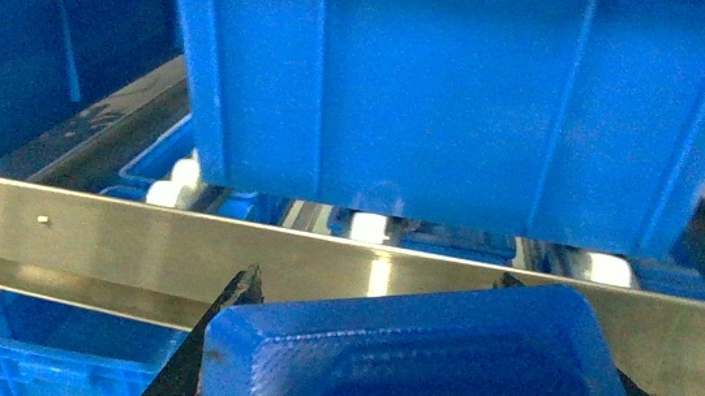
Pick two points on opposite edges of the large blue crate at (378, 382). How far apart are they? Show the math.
Actual size ≈ 4.9 cm
Edge pixels: (202, 382), (619, 382)
Size in pixels = 619 − 202 = 417 px
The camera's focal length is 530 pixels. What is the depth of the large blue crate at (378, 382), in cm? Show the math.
Distance = focal length × actual size ÷ size in pixels = 530 × 4.9 ÷ 417 = 6.2 cm
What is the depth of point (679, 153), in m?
0.284
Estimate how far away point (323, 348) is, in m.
0.062
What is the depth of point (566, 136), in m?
0.292
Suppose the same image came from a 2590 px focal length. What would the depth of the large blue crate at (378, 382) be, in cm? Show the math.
Distance = focal length × actual size ÷ size in pixels = 2590 × 4.9 ÷ 417 = 30.4 cm
